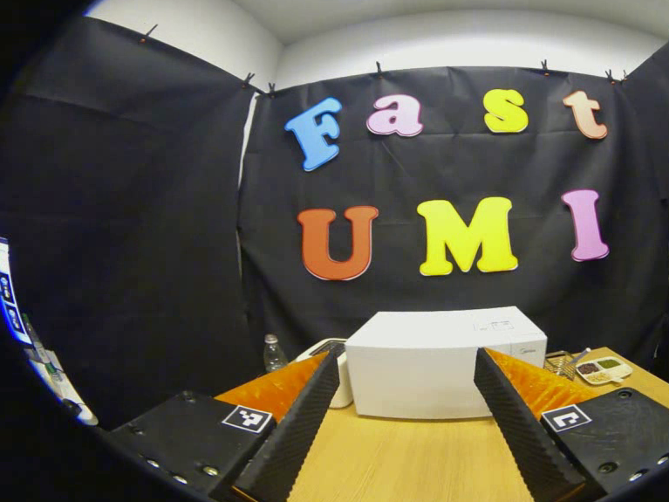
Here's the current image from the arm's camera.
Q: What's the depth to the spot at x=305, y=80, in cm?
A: 115.2 centimeters.
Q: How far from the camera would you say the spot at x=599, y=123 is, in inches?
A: 24.7 inches.
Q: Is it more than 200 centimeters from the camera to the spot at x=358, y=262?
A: No.
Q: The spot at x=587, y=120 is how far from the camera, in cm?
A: 65.0 centimeters.
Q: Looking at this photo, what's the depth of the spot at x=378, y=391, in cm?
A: 50.3 centimeters.
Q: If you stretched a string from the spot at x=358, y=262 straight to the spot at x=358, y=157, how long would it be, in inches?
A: 17.8 inches.
